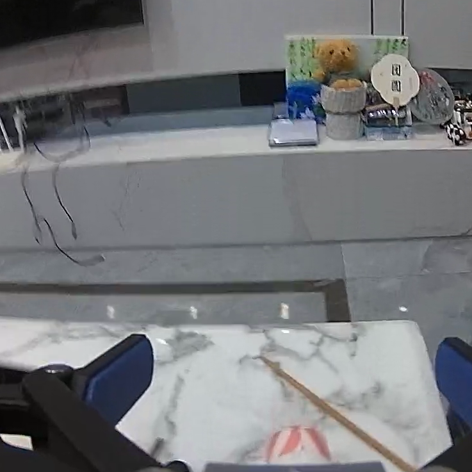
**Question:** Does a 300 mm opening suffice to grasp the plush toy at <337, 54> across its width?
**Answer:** Yes

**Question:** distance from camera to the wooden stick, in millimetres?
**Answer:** The wooden stick sits 463 mm from the camera.

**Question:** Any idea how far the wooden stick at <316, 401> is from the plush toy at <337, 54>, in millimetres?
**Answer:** In the real scene, the wooden stick at <316, 401> and the plush toy at <337, 54> are separated by 1137 mm, point to point.

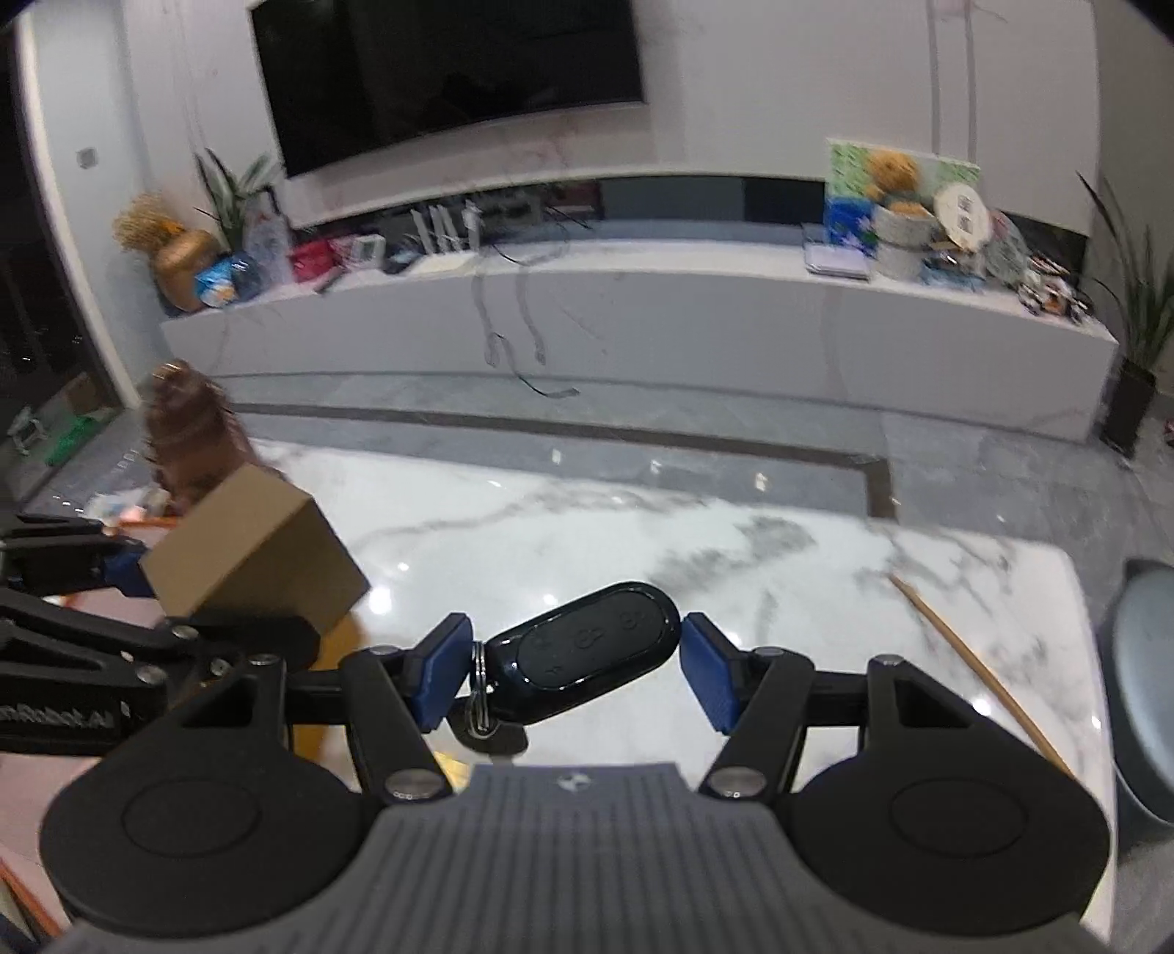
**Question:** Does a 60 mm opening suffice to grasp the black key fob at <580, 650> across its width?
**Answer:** Yes

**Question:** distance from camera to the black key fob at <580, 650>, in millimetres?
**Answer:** The black key fob at <580, 650> sits 138 mm from the camera.

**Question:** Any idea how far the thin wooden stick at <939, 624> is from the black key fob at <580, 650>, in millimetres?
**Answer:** In the real scene, the thin wooden stick at <939, 624> and the black key fob at <580, 650> are separated by 299 mm, point to point.

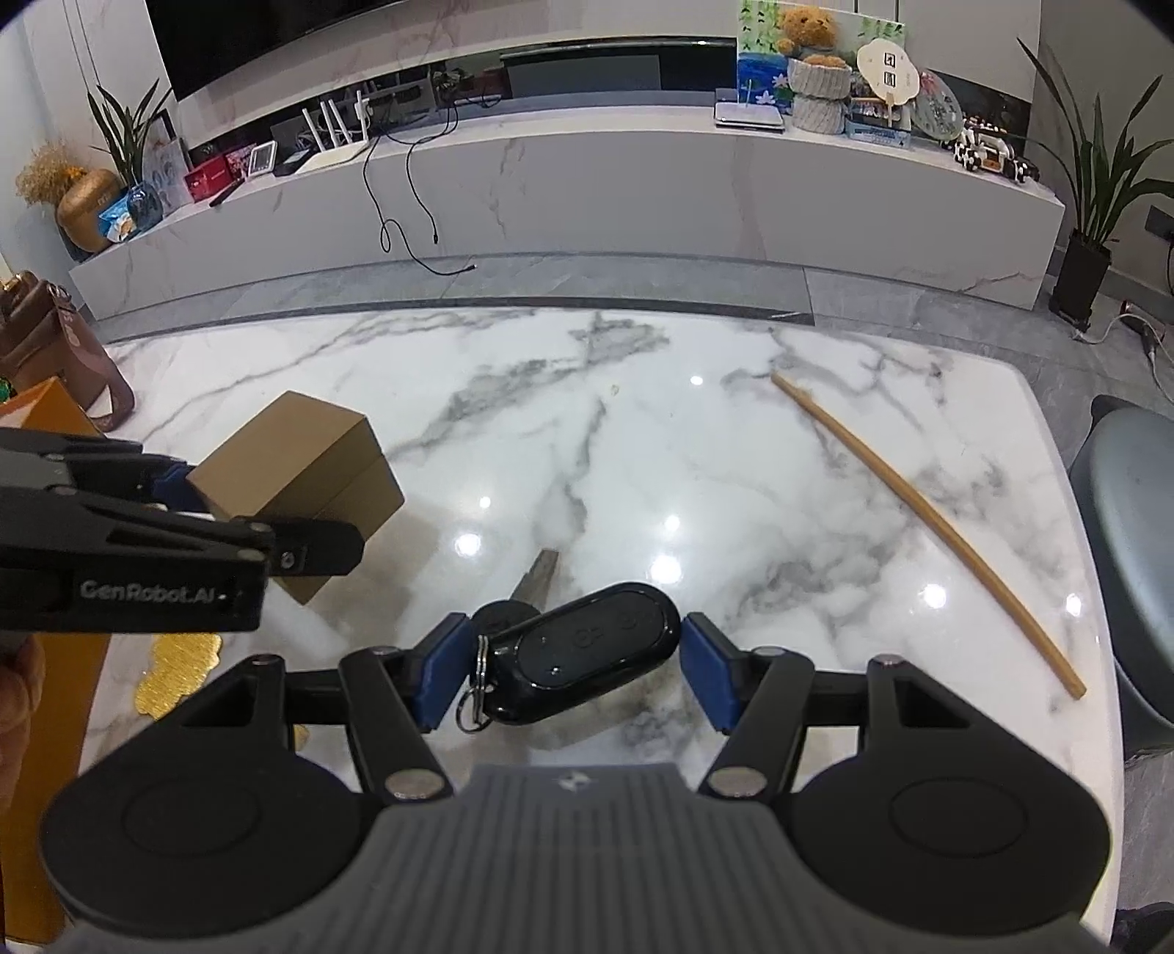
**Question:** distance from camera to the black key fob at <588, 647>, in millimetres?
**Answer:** The black key fob at <588, 647> sits 139 mm from the camera.

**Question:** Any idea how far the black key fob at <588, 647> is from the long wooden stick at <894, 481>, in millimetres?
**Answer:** In the real scene, the black key fob at <588, 647> and the long wooden stick at <894, 481> are separated by 173 mm, point to point.

